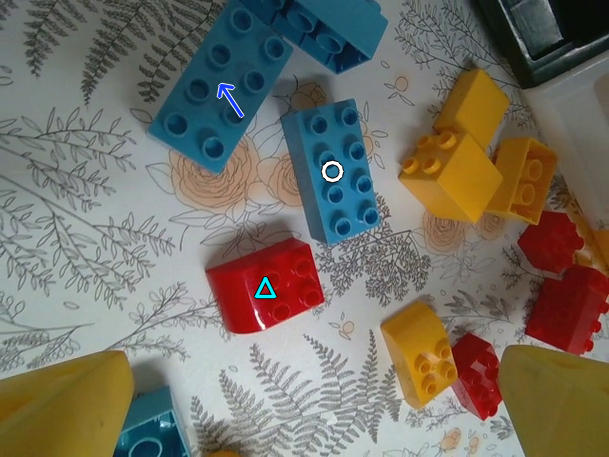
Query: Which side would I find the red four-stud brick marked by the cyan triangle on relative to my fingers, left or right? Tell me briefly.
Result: Left!
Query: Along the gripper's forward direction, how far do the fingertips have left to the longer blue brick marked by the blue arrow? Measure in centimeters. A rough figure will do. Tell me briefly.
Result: 9 cm along the approach axis.
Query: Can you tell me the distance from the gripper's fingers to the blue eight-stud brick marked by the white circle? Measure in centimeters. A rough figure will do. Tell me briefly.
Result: roughly 10 cm
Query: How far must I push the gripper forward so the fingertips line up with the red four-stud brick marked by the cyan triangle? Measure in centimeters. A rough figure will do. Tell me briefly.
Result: 7 cm forward.
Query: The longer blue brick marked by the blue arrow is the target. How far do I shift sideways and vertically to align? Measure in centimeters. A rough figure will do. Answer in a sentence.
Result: I'd say 4 cm left and 6 cm up.
